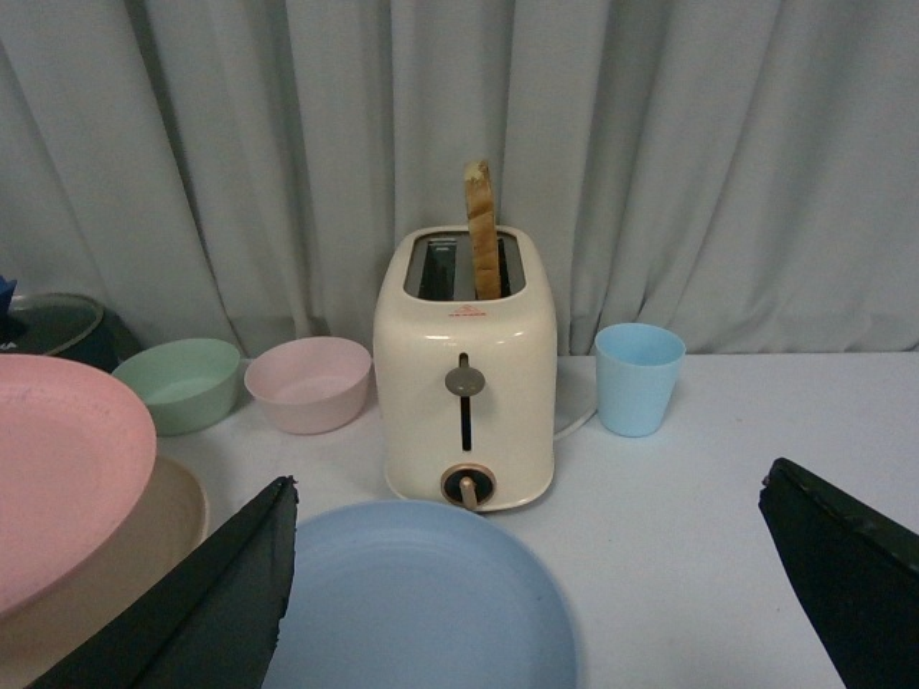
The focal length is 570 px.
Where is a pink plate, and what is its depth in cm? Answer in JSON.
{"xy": [58, 460], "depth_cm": 36.3}
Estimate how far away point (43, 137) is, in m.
0.48
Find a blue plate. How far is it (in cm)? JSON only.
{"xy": [418, 605], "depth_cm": 36.3}
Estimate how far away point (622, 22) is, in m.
0.45
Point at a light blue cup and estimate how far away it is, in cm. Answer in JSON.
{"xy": [639, 376], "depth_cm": 46.7}
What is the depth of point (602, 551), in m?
0.40
